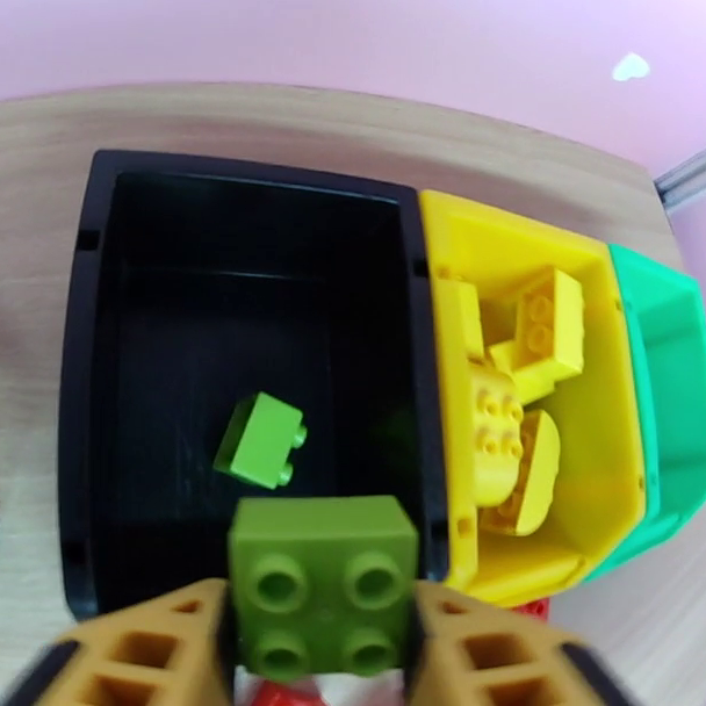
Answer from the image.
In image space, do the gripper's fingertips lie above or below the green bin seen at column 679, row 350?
below
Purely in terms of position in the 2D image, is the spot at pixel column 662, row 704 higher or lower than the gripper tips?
lower
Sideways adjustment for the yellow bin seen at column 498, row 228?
right by 7.4 cm
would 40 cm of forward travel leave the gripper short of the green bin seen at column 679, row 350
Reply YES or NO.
NO
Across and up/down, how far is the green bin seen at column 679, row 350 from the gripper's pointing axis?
right by 25.2 cm, down by 2.9 cm
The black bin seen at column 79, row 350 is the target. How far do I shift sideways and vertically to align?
left by 6.8 cm, up by 3.0 cm
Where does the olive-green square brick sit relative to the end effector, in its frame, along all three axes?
left by 0.1 cm, up by 1.6 cm, back by 0.5 cm
